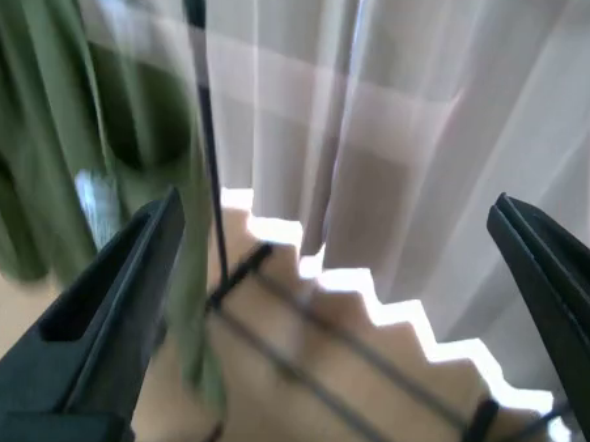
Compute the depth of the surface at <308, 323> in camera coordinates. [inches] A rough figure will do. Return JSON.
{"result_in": 44}
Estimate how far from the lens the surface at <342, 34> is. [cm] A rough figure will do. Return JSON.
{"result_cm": 70}
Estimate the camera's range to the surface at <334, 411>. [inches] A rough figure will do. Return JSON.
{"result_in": 39}
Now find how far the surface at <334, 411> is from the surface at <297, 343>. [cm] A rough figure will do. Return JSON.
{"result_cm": 19}
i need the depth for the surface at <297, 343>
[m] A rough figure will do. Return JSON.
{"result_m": 1.09}
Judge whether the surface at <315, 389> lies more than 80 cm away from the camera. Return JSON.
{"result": true}
